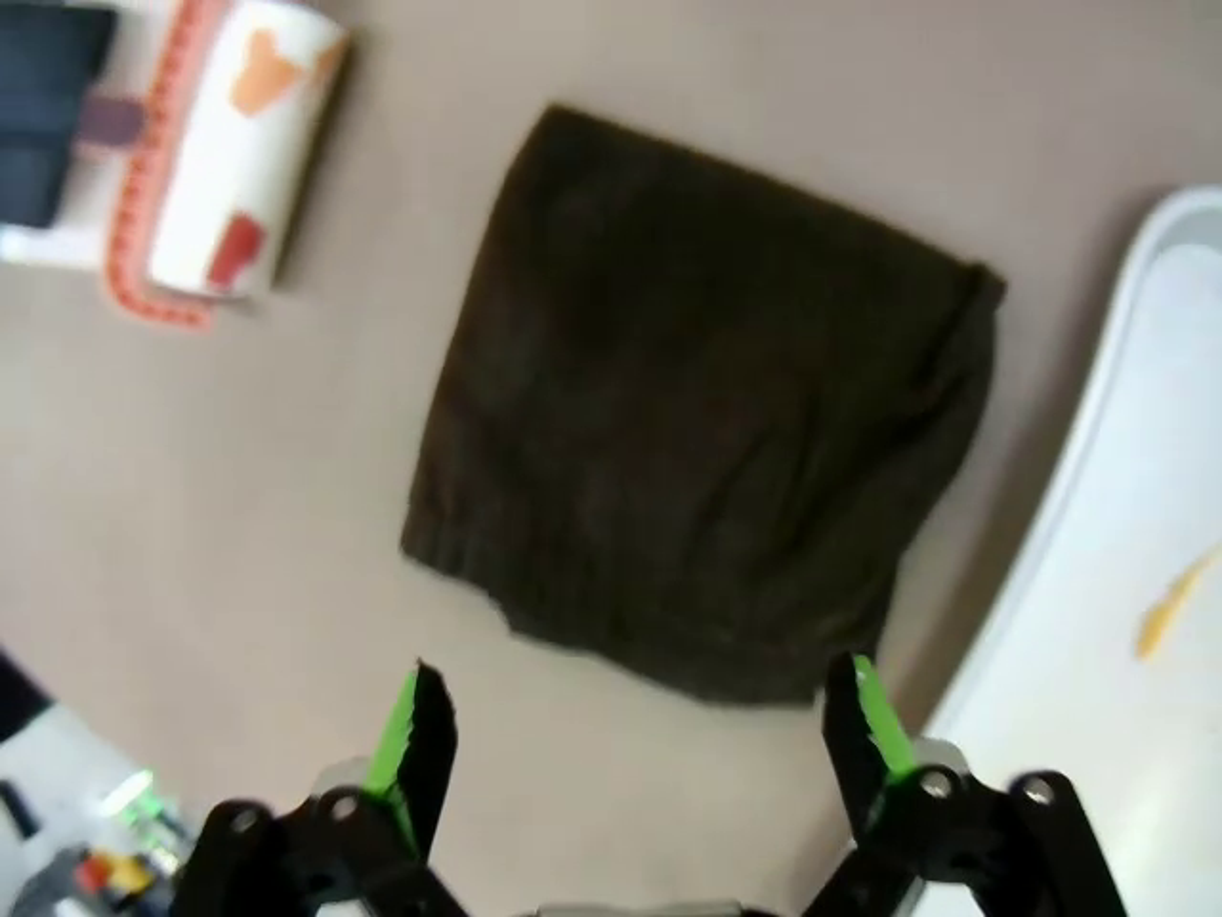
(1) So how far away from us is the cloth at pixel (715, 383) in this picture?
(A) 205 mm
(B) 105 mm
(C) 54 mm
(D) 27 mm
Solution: A
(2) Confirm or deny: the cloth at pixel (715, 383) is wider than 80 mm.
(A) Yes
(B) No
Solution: A
